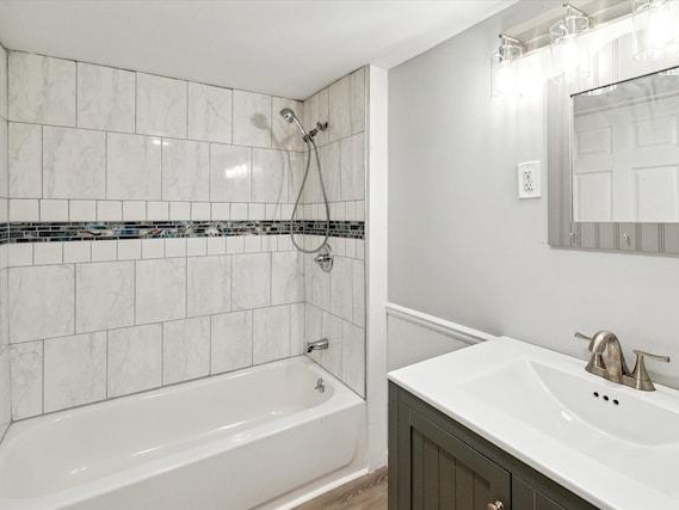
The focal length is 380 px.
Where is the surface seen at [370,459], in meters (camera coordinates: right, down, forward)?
(0.18, 1.16, 2.16)

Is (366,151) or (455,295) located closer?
(455,295)

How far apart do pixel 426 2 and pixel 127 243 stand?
1930mm

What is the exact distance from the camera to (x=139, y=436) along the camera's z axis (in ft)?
7.14

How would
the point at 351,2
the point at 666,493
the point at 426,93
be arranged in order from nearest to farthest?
the point at 666,493
the point at 351,2
the point at 426,93

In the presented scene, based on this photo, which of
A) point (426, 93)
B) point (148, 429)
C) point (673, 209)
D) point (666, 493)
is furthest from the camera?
point (148, 429)

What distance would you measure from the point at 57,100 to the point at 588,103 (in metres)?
2.41

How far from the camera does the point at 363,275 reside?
213cm

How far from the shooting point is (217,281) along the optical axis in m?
2.45

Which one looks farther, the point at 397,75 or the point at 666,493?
the point at 397,75

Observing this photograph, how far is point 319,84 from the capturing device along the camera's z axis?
236 centimetres

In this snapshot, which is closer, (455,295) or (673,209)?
(673,209)

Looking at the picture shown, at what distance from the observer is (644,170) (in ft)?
3.59

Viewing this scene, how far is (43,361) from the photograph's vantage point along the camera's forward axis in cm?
202

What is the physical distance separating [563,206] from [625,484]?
87 cm

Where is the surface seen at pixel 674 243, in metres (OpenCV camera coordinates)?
(0.94, -0.03, 1.03)

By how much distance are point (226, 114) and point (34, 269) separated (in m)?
1.35

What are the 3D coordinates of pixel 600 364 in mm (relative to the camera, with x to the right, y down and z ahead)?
(801, 336, 1137)

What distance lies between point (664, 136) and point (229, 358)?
2.42 metres

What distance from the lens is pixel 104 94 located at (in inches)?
82.2

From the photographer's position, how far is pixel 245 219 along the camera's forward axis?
99.8 inches

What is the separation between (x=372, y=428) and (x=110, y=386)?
59.0 inches

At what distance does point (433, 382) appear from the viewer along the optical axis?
1.15m
